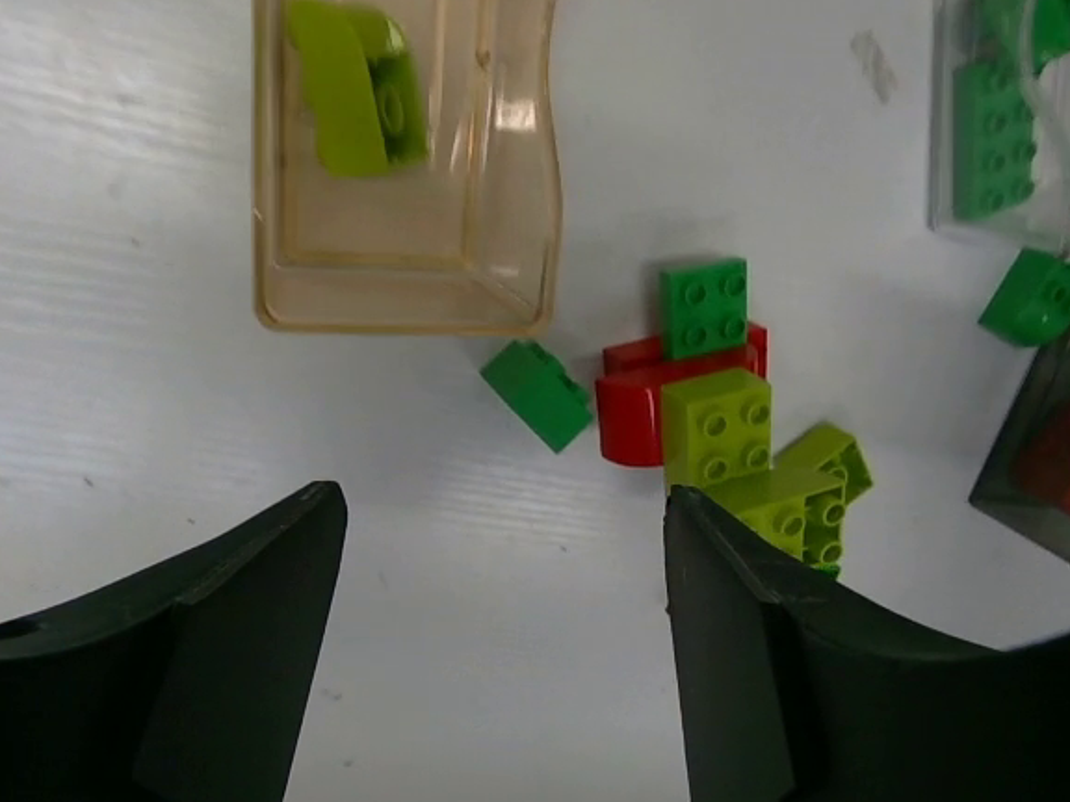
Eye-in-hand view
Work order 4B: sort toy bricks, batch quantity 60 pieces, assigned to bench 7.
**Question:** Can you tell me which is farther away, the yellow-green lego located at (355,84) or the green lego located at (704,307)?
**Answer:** the green lego

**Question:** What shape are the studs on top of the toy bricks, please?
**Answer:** The studs are round.

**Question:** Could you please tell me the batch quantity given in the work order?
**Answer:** 60 pieces

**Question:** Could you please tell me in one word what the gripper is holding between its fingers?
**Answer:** Nothing

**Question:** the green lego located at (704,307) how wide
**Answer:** about 3.4 cm

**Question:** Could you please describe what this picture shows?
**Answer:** Green, lime green and red toy building bricks lie on a pale surface near some plastic containers, with two dark gripper fingers in the foreground.

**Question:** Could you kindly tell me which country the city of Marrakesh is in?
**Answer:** Morocco

